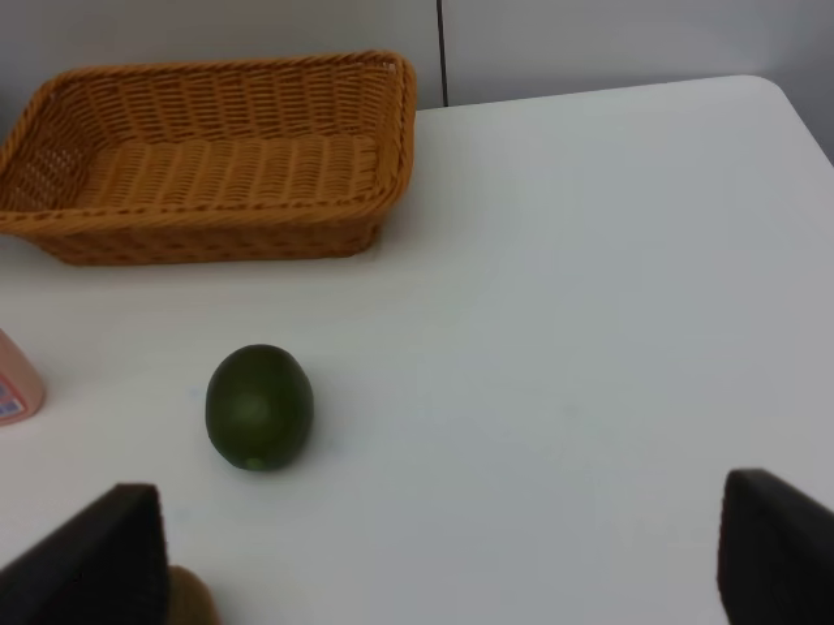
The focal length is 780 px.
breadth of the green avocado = 57 millimetres.
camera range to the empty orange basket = 642 millimetres.
